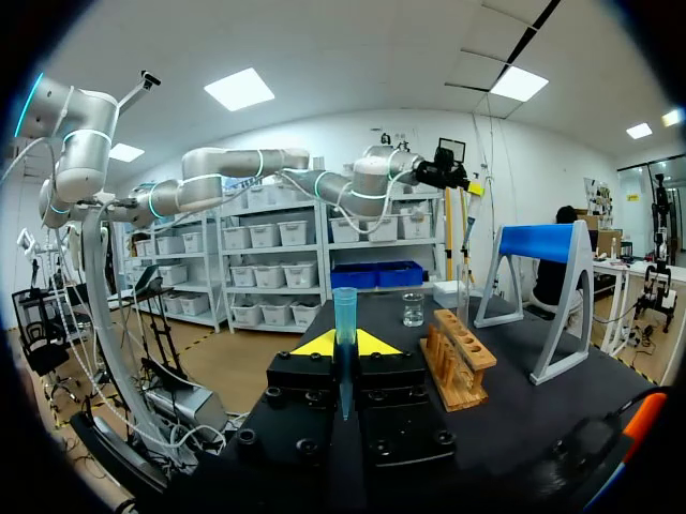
Operator: Estimate, in the real 3D scene, the distance from the spot at pixel 169,251 to the spot at pixel 348,170.
Robot: 2.54 m
Operator: Estimate the true distance between the spot at pixel 502,189 and the spot at pixel 368,138.
Robot: 1.86 m
Operator: Distance from the spot at pixel 343,251 to the spot at pixel 402,101?
Robot: 1.99 m
Operator: What distance separates the spot at pixel 368,138 from the camera?
Robot: 2.51 m
Operator: Less than 1.4 m between the lens and the spot at pixel 360,93?
Robot: no
Operator: Let me know the depth of the spot at pixel 502,189.
Robot: 2.37 m
Operator: Is the spot at pixel 343,251 farther from the camera than the spot at pixel 348,170, or is it the other way around?
Robot: the spot at pixel 343,251
